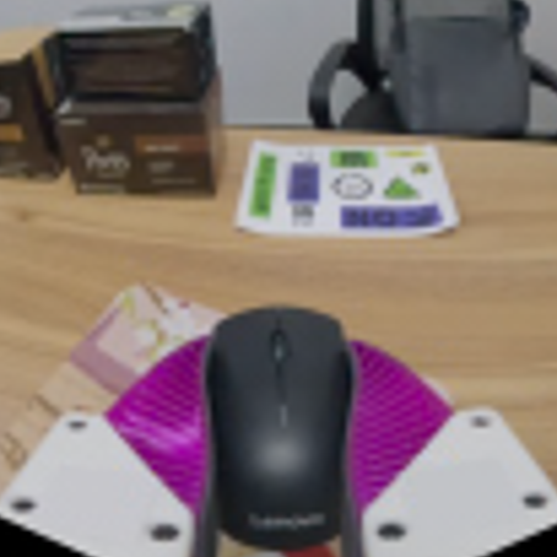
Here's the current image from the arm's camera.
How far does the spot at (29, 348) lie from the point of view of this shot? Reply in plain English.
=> About 332 mm from the camera.
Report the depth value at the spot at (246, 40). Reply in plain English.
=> About 1506 mm from the camera.
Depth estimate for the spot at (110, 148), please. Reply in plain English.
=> Approximately 410 mm.
